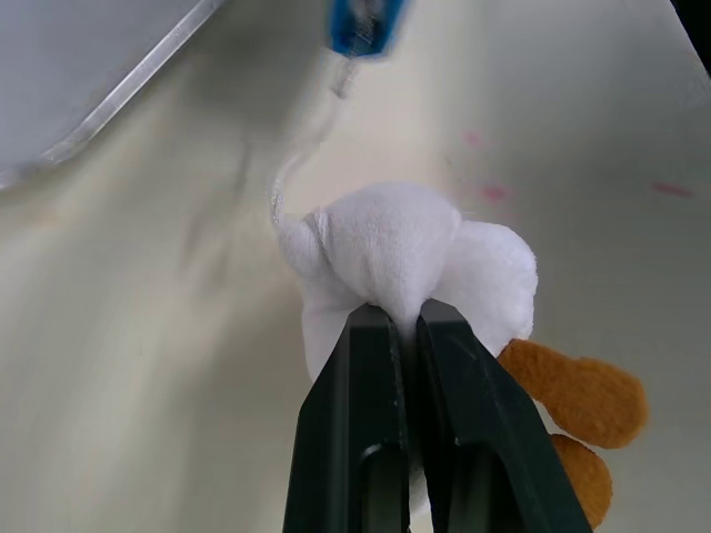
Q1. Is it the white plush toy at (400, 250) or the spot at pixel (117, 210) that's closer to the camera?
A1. the white plush toy at (400, 250)

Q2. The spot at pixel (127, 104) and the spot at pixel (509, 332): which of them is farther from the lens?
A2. the spot at pixel (127, 104)

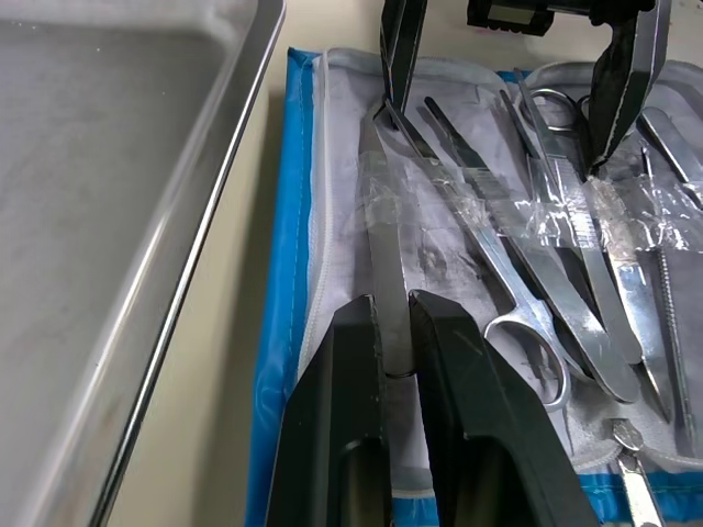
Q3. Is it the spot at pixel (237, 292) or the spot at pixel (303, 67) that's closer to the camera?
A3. the spot at pixel (237, 292)

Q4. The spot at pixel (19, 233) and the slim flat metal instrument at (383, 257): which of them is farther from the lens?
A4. the spot at pixel (19, 233)

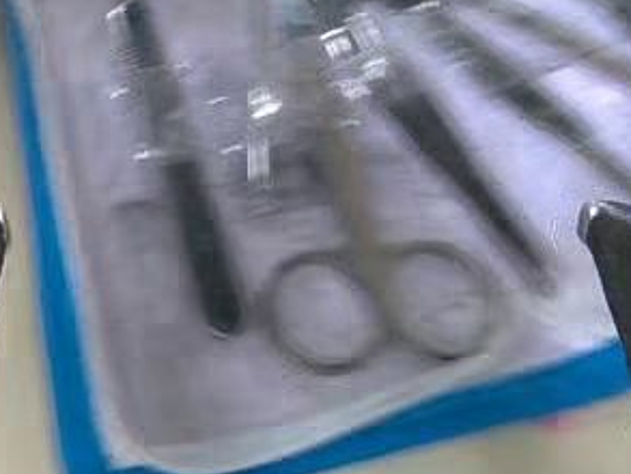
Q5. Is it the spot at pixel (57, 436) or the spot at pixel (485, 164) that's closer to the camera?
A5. the spot at pixel (57, 436)

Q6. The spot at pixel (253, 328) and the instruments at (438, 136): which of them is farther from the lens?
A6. the instruments at (438, 136)

